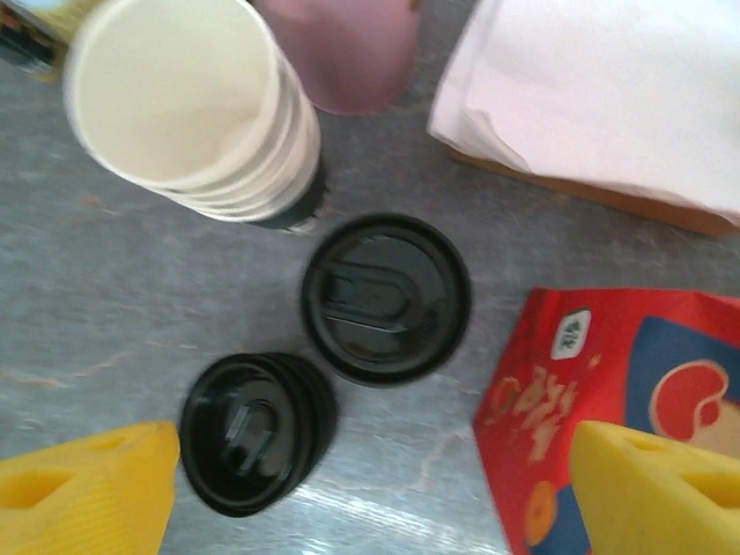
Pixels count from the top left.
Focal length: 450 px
- If this photo were cropped to just its left half, would most of the red bag located at column 641, row 359 survive the crop?
- no
- Were the red bag located at column 641, row 359 exchanged with an item placed at the very middle of the picture, in which direction, right or left, would the item be carried?
- right
